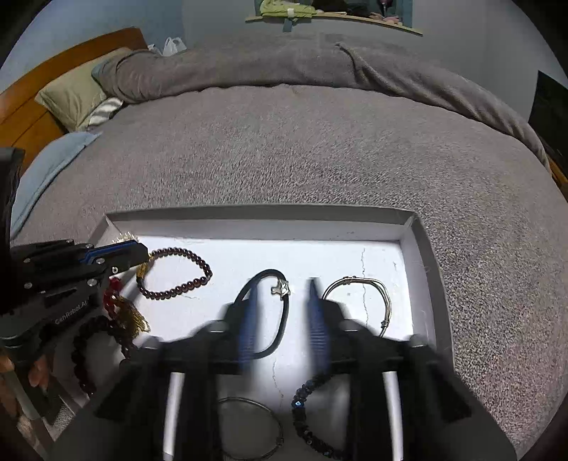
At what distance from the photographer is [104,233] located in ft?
0.588

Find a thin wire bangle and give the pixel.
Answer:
[249,429]

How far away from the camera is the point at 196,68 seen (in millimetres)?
529

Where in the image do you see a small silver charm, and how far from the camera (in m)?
[281, 288], 0.146 m

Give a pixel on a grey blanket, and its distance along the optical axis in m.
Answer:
[302,149], 0.264 m

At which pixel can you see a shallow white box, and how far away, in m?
[263,227], 0.165 m

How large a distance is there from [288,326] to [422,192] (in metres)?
0.191

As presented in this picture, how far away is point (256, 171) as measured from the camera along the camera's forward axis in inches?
9.50

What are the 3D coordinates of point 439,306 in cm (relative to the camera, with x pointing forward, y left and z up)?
(9.5, -9.0, -4.2)

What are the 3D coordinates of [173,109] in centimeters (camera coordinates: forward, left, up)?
(47.1, 29.2, 33.5)

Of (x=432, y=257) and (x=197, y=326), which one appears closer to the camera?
(x=432, y=257)

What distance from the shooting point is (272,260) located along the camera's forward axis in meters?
0.163

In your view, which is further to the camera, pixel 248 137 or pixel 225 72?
pixel 225 72

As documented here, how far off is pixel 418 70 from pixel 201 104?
585mm

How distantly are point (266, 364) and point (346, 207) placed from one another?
0.373 feet

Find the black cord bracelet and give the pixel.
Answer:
(280, 319)

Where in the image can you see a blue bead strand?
(302,408)

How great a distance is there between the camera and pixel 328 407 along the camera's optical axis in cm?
9.2

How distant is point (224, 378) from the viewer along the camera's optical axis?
0.110 meters

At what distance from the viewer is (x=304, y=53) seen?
1.490 feet

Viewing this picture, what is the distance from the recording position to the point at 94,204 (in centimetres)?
24.9

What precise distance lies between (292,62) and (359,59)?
0.592 ft

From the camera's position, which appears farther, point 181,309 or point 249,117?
point 249,117
